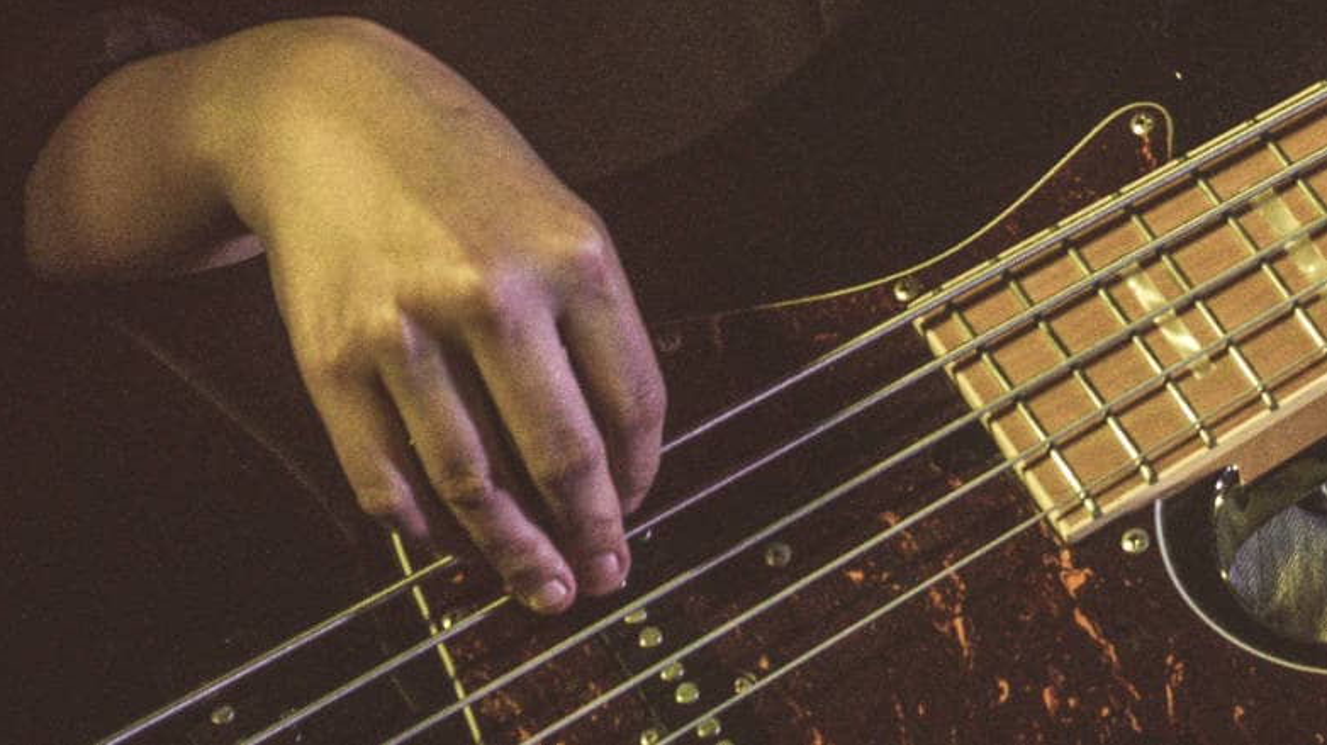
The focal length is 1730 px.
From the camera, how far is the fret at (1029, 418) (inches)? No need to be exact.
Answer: Looks like 18 inches.
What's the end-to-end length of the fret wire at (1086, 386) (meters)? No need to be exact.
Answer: It's 0.07 meters long.
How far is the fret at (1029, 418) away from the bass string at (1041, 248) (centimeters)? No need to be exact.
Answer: Around 5 centimeters.
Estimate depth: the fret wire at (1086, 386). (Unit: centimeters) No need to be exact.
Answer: That's 46 centimeters.
